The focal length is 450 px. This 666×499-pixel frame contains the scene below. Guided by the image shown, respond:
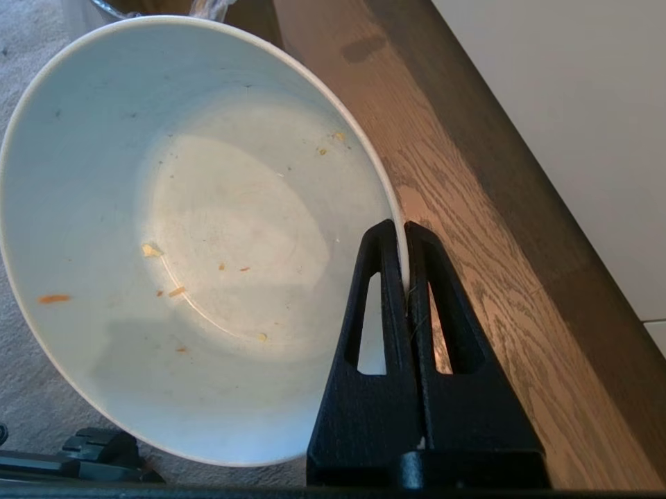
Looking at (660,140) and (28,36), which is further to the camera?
(28,36)

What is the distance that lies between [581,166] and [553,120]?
0.07m

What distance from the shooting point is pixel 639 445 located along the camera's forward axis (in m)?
0.63

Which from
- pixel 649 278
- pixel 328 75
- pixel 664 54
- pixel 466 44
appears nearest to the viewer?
pixel 664 54

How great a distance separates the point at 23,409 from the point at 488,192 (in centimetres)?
77.7

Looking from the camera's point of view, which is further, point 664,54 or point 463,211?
point 463,211

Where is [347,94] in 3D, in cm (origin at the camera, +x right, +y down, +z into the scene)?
(2.6, -26.8, 77.1)

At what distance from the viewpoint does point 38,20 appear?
0.83 metres

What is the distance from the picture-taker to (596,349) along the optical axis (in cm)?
65.8

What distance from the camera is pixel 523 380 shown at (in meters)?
0.65

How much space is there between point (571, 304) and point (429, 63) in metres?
0.47

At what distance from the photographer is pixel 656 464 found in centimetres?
62.5

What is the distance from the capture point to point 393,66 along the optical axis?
779 millimetres

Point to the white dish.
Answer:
(196, 229)

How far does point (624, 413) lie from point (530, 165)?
1.356 ft

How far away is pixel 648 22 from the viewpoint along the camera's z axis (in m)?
0.36

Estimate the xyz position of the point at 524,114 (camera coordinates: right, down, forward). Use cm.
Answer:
(26.1, -18.5, 58.9)

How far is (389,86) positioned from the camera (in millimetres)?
771
